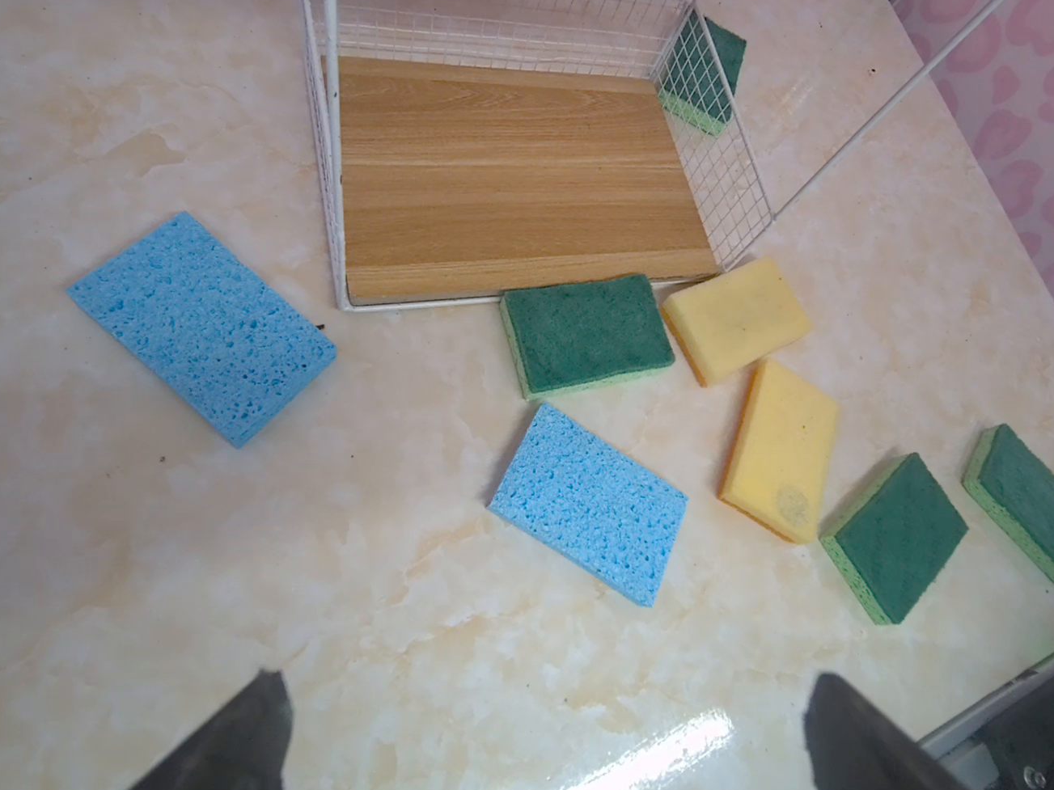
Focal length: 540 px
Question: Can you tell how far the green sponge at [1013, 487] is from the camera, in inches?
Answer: Roughly 18.2 in from the viewpoint.

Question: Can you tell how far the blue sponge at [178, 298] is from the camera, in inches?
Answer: Roughly 12.2 in from the viewpoint.

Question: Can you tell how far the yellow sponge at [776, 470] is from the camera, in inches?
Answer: Roughly 15.5 in from the viewpoint.

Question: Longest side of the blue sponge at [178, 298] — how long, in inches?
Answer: around 4.8 in

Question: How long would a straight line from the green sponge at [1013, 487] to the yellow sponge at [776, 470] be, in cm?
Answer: The distance is about 24.3 cm.

